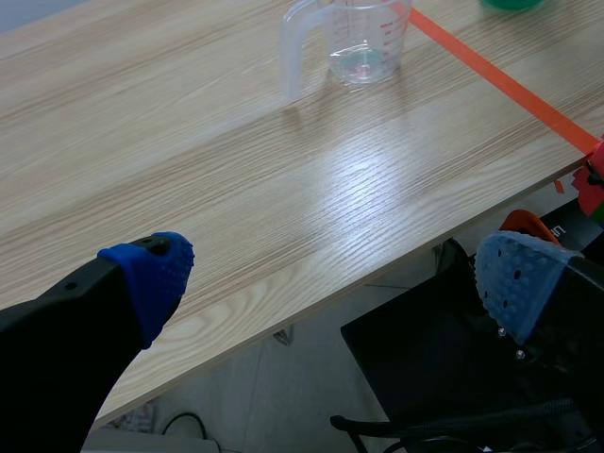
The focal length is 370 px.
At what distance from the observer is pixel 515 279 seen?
94 mm

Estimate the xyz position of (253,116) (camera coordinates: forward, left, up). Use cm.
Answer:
(37.6, 5.2, 11.9)

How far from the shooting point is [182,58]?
1.464 feet

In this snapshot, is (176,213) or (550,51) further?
(550,51)

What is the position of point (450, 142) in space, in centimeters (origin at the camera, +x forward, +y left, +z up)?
(32.6, -12.9, 8.1)

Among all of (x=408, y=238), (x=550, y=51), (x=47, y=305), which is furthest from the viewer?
(x=550, y=51)

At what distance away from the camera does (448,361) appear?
1.464 ft

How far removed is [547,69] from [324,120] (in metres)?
0.222

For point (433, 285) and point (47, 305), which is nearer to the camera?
point (47, 305)

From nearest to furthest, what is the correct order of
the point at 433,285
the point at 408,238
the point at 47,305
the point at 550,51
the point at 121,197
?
the point at 47,305
the point at 408,238
the point at 121,197
the point at 550,51
the point at 433,285

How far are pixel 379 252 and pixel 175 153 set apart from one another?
22.3cm

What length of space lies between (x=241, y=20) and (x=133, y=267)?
0.482m

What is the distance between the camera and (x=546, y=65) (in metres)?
0.359

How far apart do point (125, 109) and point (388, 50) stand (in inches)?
11.34

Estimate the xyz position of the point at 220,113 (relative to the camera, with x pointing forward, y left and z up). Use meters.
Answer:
(0.385, 0.088, 0.125)

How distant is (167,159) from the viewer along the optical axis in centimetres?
36.2

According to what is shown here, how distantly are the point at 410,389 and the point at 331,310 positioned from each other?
22.98 inches

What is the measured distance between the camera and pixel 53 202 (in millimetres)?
354

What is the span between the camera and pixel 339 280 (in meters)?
0.275

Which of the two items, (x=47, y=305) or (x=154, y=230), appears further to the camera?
(x=154, y=230)

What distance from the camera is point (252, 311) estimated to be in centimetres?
27.1

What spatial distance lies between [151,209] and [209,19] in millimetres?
303

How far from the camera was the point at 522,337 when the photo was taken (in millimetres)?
92
